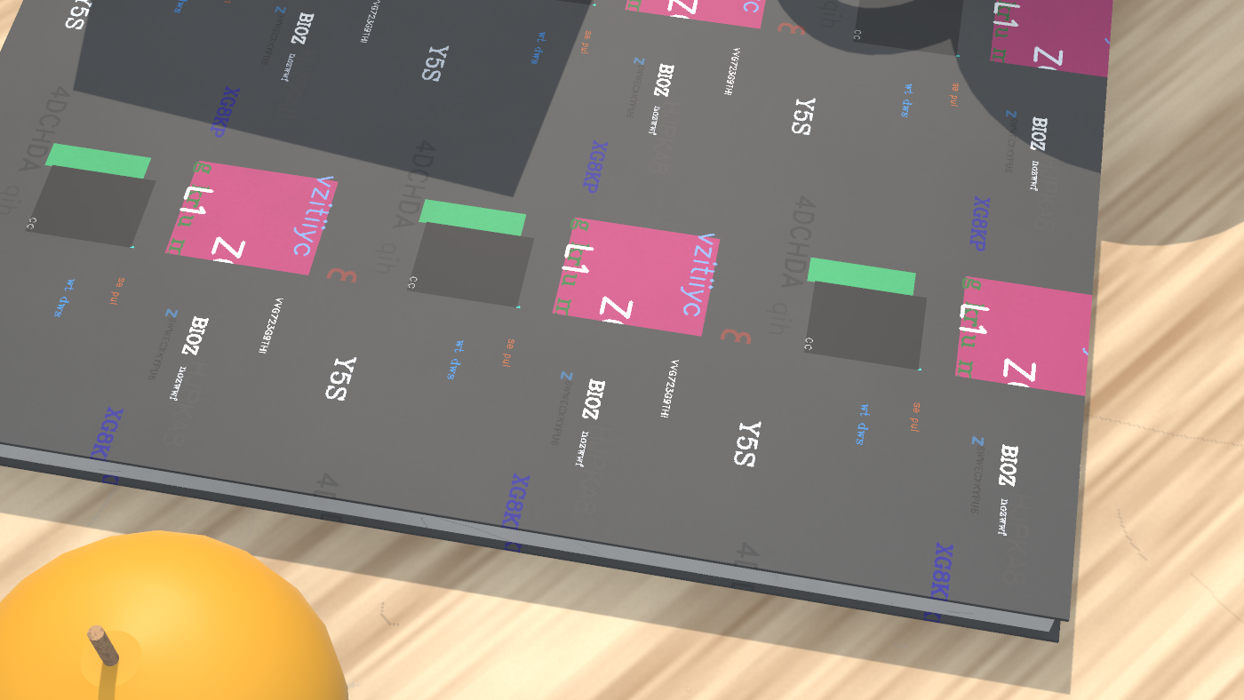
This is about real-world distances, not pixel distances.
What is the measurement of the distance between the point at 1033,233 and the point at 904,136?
0.115 ft

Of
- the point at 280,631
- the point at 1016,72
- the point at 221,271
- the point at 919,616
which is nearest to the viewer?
the point at 280,631

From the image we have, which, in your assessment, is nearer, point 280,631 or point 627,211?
point 280,631

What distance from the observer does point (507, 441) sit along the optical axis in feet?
1.230

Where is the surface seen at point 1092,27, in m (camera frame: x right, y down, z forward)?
(0.103, -0.071, 0.428)

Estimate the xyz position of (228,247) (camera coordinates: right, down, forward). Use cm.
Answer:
(-8.0, -2.1, 39.8)

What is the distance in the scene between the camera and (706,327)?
1.273ft

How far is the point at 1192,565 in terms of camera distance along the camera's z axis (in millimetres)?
373

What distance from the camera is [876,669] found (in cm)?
36.2

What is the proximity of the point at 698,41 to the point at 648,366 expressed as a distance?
0.084 meters

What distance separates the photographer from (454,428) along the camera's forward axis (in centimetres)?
37.6

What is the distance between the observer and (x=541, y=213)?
1.321ft

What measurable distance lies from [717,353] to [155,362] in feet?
0.364

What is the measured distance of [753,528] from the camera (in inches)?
14.37

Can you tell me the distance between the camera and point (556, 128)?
414mm

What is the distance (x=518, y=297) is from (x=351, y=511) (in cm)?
5.5

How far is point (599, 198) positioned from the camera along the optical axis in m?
0.404

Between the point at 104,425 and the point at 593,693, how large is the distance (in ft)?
0.354

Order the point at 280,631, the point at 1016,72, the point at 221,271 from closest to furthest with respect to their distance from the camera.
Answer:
the point at 280,631
the point at 221,271
the point at 1016,72

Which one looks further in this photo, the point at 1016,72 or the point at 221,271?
the point at 1016,72

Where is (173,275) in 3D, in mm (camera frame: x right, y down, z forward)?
(-91, -15, 395)

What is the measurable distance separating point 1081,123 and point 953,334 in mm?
62

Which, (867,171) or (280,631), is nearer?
(280,631)
